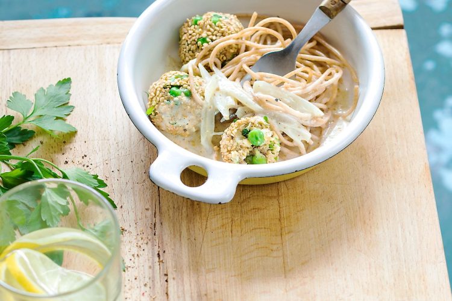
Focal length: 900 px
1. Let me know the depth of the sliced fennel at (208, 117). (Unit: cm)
60.8
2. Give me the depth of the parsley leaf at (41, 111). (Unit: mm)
628
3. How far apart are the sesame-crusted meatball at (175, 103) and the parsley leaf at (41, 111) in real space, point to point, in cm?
10.1
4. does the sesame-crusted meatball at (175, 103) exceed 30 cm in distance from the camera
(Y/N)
Y.
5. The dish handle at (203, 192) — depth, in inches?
21.6
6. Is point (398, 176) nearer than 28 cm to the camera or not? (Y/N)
N.
